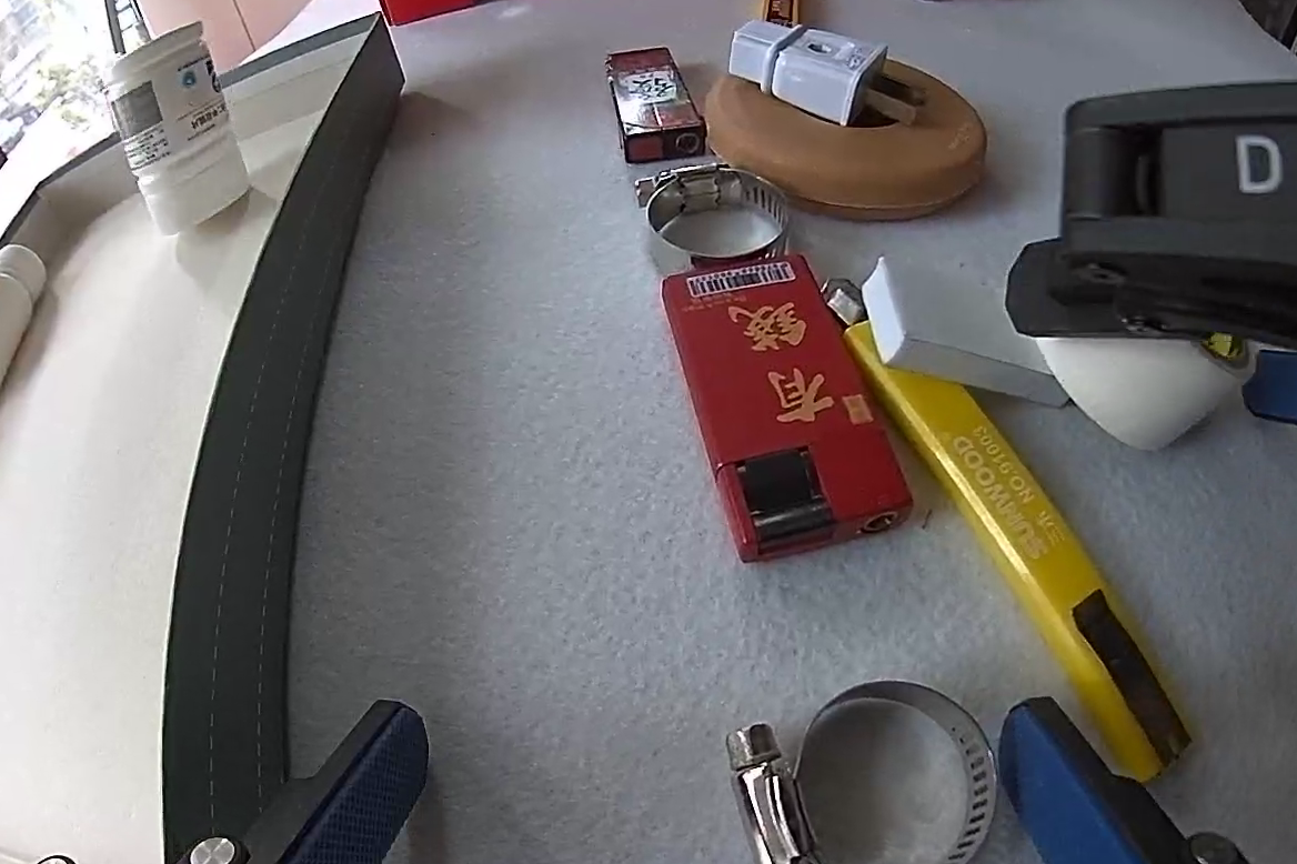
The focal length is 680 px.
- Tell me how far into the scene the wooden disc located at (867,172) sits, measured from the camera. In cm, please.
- 15.5 cm
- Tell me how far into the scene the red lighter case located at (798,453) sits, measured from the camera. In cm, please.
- 12.5 cm
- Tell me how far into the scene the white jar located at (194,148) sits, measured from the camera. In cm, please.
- 14.5 cm
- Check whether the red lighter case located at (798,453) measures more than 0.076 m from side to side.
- no
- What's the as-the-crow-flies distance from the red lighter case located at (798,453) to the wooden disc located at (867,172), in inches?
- 3.3 in
